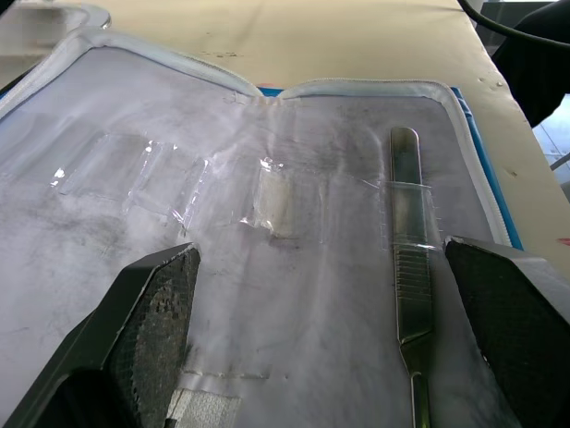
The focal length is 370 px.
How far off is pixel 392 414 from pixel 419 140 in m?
0.094

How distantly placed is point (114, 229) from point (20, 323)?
0.032 metres

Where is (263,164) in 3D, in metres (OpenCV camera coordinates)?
(-0.007, -0.017, 0.124)

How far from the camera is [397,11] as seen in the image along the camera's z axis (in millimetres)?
249

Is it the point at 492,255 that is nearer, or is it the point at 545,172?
the point at 492,255

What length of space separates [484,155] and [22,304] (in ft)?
0.490

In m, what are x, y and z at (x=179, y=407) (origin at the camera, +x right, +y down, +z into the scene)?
(-0.022, 0.041, 0.076)

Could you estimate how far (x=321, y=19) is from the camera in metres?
0.245

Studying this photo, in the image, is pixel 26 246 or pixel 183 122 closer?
pixel 26 246

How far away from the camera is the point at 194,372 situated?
0.267 ft

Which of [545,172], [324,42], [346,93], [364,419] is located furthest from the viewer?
[324,42]

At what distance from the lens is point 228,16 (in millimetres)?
259

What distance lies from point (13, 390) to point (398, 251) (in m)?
0.095

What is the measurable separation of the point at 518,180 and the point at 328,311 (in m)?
0.085

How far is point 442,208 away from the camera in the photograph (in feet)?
0.355

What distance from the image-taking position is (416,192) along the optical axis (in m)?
0.113

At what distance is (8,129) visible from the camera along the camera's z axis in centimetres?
13.0

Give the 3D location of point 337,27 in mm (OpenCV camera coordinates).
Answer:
(34, -121, 234)

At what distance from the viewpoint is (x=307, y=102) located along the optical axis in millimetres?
152

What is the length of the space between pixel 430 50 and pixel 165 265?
0.195m

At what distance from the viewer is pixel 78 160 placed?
0.121 metres

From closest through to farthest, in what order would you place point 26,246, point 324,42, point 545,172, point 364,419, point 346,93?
1. point 364,419
2. point 26,246
3. point 545,172
4. point 346,93
5. point 324,42

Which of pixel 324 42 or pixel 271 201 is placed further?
pixel 324 42
